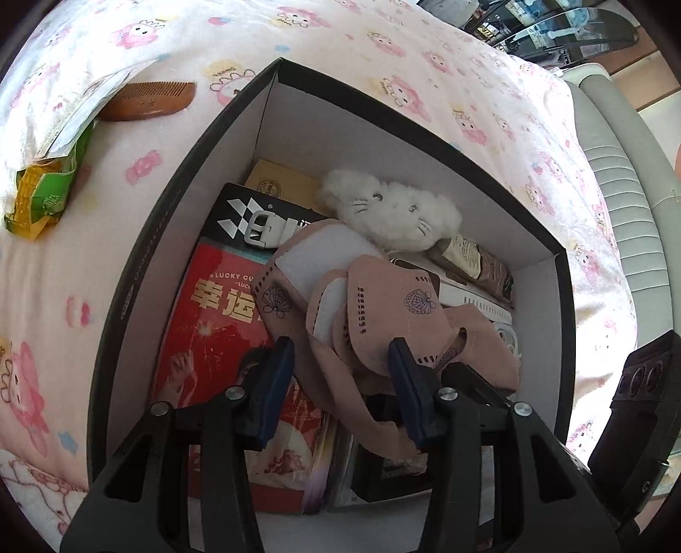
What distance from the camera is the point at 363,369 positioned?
118 mm

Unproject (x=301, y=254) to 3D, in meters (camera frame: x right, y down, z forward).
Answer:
(-0.019, -0.012, 0.134)

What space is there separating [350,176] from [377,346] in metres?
0.112

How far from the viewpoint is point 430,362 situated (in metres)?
0.128

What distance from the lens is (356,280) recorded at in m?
0.133

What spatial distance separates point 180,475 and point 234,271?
10.2cm

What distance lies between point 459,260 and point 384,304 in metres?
0.106

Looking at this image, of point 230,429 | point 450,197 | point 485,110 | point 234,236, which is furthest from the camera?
point 485,110

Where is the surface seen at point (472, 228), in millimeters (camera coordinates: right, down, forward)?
(114, -42, 201)

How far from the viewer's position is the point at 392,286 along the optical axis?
0.146 metres

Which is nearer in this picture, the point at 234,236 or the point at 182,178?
the point at 182,178

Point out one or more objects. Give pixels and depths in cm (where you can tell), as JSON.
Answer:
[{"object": "black box", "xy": [128, 294], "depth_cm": 5.8}, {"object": "bed", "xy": [383, 51]}, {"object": "comb", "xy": [149, 100], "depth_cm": 14.1}]

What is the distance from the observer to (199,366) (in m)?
0.110

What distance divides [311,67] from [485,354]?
0.327 metres

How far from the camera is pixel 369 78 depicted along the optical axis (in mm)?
261

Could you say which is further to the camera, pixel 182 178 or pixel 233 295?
pixel 233 295

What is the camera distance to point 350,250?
0.483ft

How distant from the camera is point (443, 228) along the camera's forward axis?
0.564 ft
